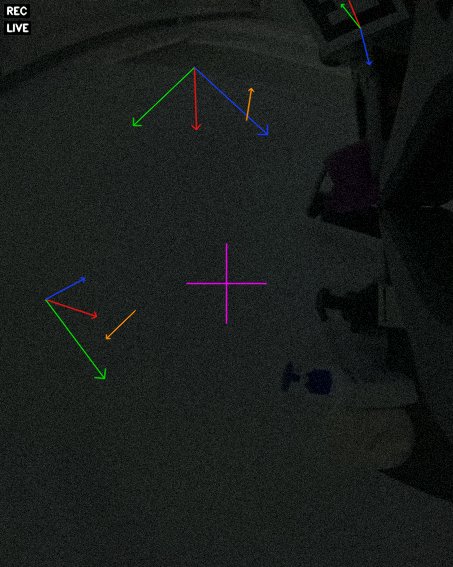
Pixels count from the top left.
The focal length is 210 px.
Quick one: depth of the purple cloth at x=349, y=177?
Roughly 162 mm from the viewpoint.

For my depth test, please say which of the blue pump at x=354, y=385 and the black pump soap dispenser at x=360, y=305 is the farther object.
The more distant is the black pump soap dispenser.

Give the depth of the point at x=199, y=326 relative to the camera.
Maybe 341 mm.

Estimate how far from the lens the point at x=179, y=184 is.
The depth is 439 mm.

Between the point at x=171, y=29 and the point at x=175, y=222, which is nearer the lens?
I'd say the point at x=175, y=222.

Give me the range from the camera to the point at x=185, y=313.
That's 348 mm.

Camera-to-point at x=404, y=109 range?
46 mm, roughly.

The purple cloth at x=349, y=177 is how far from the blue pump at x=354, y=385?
About 248 mm.

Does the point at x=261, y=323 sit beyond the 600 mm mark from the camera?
no

